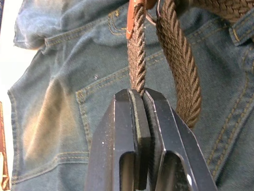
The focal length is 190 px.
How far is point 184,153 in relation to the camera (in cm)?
5.8

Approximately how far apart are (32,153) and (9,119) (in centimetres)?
14.4

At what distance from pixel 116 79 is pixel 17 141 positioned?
258 millimetres

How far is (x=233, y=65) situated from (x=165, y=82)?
0.189ft

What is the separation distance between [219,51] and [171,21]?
0.205 feet

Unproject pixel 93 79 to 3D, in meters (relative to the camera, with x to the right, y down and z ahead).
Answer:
(-0.042, -0.019, 0.232)

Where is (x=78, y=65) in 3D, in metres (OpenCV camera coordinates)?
(-0.064, -0.039, 0.241)

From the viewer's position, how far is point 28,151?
0.31 m

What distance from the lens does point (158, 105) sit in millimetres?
73

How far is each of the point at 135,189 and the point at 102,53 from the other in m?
0.18

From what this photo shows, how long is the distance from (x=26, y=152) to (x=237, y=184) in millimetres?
315

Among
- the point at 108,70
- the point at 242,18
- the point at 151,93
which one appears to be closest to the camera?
the point at 151,93

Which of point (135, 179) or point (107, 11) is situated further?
point (107, 11)

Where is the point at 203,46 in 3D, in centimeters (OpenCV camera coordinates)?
(6.2, -4.0, 15.1)

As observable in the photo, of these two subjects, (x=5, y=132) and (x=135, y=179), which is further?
(x=5, y=132)

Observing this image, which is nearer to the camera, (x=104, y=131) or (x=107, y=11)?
(x=104, y=131)

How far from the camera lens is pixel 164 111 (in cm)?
7.0

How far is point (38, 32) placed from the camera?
11.24 inches

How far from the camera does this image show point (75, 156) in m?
0.24

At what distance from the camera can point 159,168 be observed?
6.2 cm

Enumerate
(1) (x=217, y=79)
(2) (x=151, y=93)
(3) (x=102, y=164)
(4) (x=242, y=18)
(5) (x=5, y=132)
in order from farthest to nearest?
(5) (x=5, y=132)
(1) (x=217, y=79)
(4) (x=242, y=18)
(2) (x=151, y=93)
(3) (x=102, y=164)

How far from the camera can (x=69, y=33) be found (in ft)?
0.85

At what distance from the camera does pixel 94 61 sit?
22.9cm
